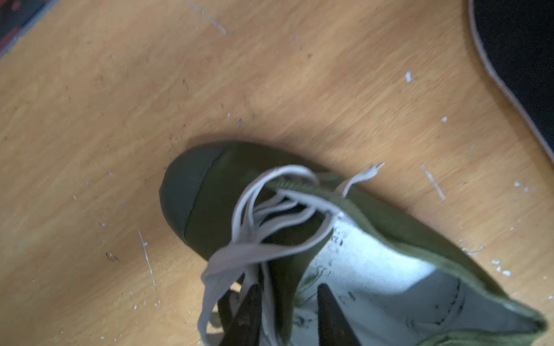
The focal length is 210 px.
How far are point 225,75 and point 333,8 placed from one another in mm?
112

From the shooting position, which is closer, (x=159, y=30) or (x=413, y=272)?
(x=413, y=272)

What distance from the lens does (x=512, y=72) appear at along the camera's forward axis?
155mm

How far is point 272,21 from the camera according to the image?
195 millimetres

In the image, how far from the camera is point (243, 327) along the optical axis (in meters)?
0.07

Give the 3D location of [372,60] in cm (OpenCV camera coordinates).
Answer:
(8.3, -9.1, 17.8)

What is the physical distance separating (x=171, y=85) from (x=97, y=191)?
127 mm

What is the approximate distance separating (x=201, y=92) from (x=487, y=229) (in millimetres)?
268

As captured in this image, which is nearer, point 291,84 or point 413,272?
point 413,272

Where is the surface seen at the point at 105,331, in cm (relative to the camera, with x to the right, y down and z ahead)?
(-17.2, 14.8, 21.4)

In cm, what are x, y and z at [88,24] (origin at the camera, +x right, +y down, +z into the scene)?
(-19.9, -14.8, 23.0)

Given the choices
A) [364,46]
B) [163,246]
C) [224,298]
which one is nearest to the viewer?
[224,298]

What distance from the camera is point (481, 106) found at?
163mm

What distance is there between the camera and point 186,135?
0.21 metres

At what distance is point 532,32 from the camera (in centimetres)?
15.4

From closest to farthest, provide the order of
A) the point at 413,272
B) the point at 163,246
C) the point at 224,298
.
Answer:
the point at 224,298
the point at 413,272
the point at 163,246

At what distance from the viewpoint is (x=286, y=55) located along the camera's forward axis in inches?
7.53

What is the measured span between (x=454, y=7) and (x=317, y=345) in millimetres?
267

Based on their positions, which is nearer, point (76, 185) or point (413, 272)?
point (413, 272)

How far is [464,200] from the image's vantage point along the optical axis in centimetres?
16.2

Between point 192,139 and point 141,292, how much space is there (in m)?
0.15

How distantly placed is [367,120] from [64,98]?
31.1cm

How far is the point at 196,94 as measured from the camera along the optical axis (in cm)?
20.5
